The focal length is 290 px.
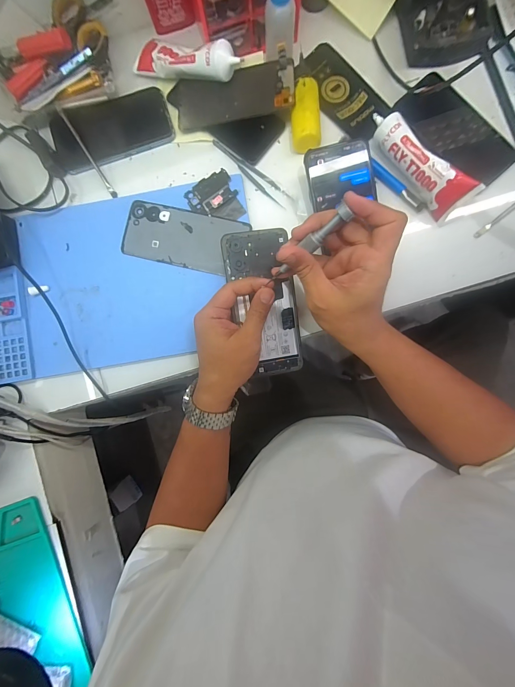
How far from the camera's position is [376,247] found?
0.249m

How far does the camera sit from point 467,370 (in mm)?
620

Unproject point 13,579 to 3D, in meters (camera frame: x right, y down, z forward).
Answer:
(-0.314, 0.303, 0.374)

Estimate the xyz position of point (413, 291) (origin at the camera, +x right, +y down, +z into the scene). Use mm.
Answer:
(211, -70, 393)

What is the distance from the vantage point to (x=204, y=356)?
1.001 feet

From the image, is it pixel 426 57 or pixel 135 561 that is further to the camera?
pixel 426 57

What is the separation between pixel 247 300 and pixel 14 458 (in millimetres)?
366

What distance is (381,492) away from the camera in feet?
0.912

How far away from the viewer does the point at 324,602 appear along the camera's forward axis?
0.188 metres

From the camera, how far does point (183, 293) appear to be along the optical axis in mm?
374

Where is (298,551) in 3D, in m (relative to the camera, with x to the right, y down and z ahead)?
(0.033, 0.164, 0.228)

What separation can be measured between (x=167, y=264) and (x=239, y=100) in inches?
9.21

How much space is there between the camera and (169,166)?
398 millimetres

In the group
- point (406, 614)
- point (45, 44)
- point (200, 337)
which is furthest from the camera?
point (45, 44)

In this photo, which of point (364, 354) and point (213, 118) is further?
point (213, 118)

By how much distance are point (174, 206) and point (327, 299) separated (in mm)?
248

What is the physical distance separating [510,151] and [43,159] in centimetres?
61.0

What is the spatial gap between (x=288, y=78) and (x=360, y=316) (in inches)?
12.82

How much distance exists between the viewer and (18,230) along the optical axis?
0.387m

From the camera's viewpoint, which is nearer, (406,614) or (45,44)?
(406,614)

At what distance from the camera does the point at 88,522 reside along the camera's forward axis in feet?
1.398

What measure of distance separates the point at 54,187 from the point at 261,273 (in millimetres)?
319

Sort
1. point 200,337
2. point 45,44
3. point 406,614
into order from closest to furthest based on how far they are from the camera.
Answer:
1. point 406,614
2. point 200,337
3. point 45,44
